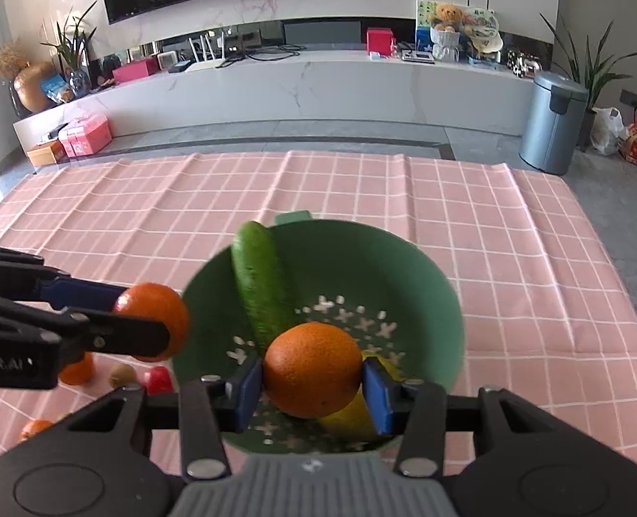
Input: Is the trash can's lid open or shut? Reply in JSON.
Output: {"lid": "shut"}
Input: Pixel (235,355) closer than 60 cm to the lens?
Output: yes
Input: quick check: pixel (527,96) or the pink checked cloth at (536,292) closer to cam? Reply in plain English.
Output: That's the pink checked cloth at (536,292).
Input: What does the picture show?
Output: A gripper holds an orange over a green colander containing a cucumber and a yellow item, on a pink checked cloth, with another gripper holding an orange fruit at the left.
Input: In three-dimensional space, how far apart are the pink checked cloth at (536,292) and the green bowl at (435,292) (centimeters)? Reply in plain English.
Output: About 16.3 cm, straight-line.
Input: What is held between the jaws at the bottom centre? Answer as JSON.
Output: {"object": "orange"}
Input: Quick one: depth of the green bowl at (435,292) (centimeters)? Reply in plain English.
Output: Estimated at 25.0 cm.
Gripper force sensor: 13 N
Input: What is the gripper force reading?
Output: The gripper force reading is 13 N.
